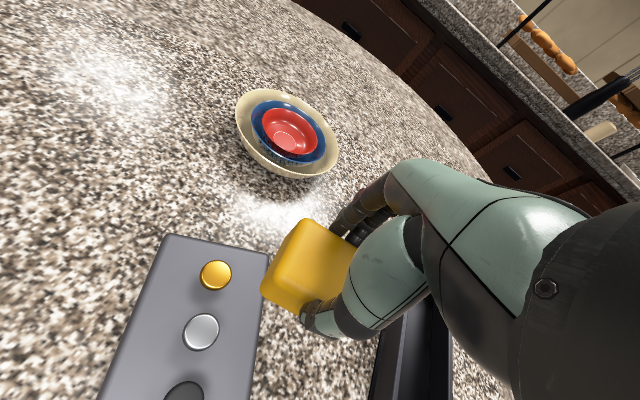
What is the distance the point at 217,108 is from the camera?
0.474m

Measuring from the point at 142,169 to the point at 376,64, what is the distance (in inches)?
39.50

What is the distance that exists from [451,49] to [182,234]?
6.449 feet

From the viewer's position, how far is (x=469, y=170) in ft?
3.188

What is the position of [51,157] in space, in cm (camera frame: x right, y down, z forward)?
(-32.7, -5.2, 30.1)

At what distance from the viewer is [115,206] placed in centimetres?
30.8

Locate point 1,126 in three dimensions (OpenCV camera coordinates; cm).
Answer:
(-37.5, -8.7, 29.1)

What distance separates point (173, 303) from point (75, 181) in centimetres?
19.4

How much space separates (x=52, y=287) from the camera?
246 mm

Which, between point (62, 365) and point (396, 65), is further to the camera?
point (396, 65)

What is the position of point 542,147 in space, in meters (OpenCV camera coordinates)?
(1.620, -0.382, 1.799)

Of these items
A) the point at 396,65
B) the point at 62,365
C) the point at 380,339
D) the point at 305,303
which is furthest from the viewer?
the point at 396,65

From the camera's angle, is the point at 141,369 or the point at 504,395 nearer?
the point at 141,369

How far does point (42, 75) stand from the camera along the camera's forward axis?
1.126 ft

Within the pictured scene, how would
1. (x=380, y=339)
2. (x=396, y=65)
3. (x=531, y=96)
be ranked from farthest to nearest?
(x=396, y=65) → (x=531, y=96) → (x=380, y=339)

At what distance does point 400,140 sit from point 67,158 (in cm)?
77.0

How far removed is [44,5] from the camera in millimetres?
399

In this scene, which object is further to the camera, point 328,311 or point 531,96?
point 531,96

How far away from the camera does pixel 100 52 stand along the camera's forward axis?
0.407 meters

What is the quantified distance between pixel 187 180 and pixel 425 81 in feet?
6.254

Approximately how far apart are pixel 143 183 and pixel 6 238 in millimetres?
131

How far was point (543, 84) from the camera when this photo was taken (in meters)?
2.121

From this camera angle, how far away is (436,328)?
449 millimetres
